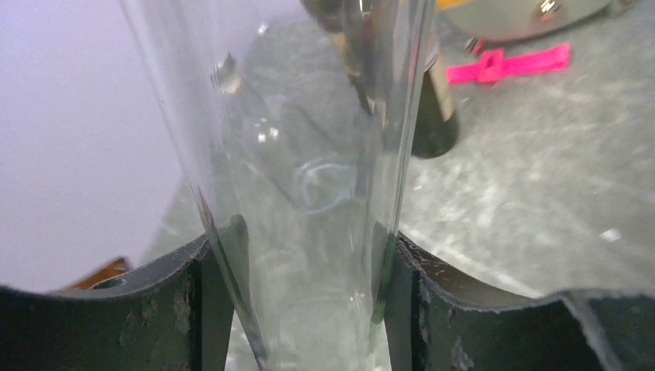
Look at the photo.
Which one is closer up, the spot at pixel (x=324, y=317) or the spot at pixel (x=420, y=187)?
The spot at pixel (x=324, y=317) is closer to the camera.

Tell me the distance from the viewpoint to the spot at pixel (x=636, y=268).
Estimated at 26.9 cm.

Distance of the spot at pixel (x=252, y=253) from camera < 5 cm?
No.

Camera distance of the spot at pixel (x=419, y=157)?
The depth is 41.2 cm.

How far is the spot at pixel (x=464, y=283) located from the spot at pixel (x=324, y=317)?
They're about 4.3 cm apart.

